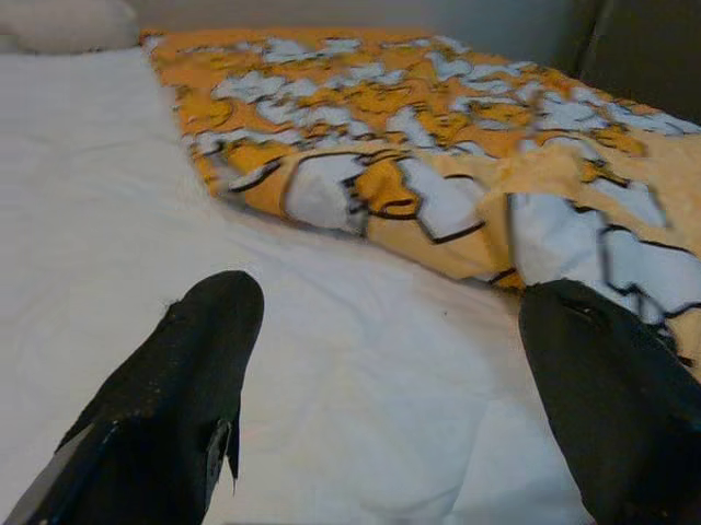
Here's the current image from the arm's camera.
- Of point (x=513, y=504) and point (x=639, y=173), is the latter farther from the camera? Return a boolean.
- True
- Which one is more in the foreground, point (x=179, y=45) or point (x=558, y=263)?
- Point (x=558, y=263)
- Give me the depth of point (x=152, y=181). I need it in inches.
- 20.7 in
- Say the depth of point (x=329, y=181). I need it in inches.
- 17.3 in
- Point (x=156, y=334): more than 2 in from the lens or not? Return a boolean.
- True
